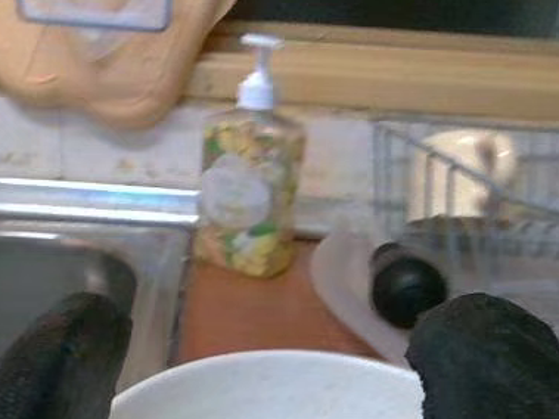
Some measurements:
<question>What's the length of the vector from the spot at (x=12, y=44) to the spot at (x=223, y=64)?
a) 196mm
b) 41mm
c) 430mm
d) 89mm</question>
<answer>a</answer>
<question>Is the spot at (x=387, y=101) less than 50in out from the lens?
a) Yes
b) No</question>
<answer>a</answer>
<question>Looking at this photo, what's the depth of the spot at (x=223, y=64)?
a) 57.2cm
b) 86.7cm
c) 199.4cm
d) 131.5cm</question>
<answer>a</answer>
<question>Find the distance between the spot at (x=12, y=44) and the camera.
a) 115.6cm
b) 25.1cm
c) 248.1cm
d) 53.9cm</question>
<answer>d</answer>
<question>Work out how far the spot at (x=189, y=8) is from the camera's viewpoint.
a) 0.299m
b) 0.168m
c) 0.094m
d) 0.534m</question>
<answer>d</answer>
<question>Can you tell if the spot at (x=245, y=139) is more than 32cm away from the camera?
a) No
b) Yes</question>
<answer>b</answer>
